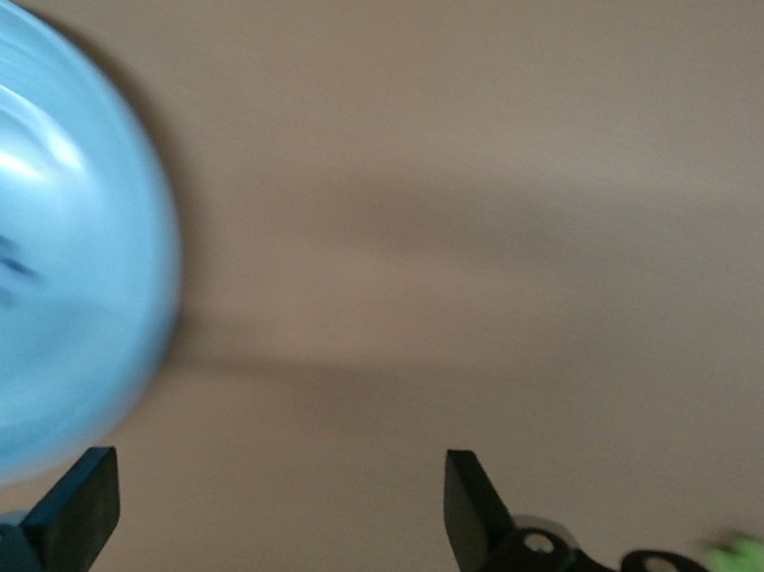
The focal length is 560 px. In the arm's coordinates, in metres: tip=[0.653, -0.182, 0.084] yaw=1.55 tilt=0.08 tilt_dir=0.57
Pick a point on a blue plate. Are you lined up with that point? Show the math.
Blue plate: at (17, 237)
Where the gripper would land: (284, 377)
Error right in the picture ≈ -0.110 m
Error up in the picture ≈ 0.068 m
Picture right, in the arm's axes = (cos(yaw), sin(yaw)) = (cos(1.55), sin(1.55)) = (0.021, 1.000)
Picture up, in the arm's axes = (-sin(yaw), cos(yaw)) = (-1.000, 0.021)
Move = error right × picture right + error up × picture up = -0.110 × (0.021, 1.000) + 0.068 × (-1.000, 0.021) = (-0.070, -0.109) m
Target = tip + move = (0.653, -0.182) + (-0.070, -0.109) = (0.583, -0.291) m
Distance to move = √((-0.070)² + (-0.109)²) = 0.130 m
Lined up (within 0.02 m)? 0.130 ≥ 0.02, so no
